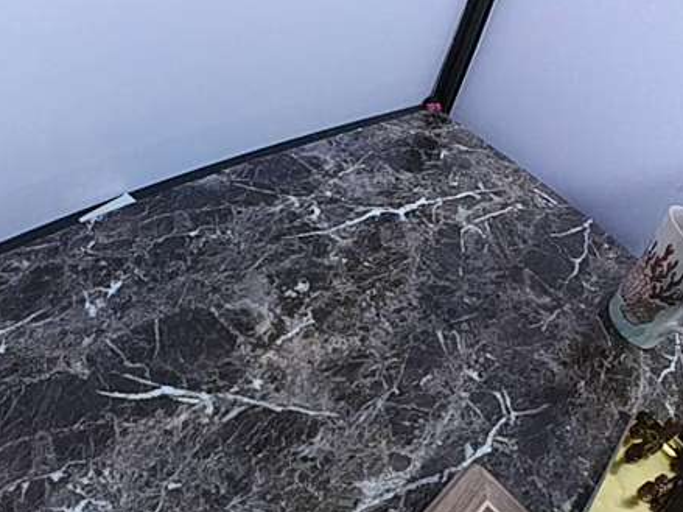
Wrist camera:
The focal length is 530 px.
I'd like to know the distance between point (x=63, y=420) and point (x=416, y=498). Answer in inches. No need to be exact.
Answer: 10 inches
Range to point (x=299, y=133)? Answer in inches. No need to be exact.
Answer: 26 inches
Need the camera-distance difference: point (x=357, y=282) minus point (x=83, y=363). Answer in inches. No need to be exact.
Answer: 5 inches
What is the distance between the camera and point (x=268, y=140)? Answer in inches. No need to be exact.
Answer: 25 inches
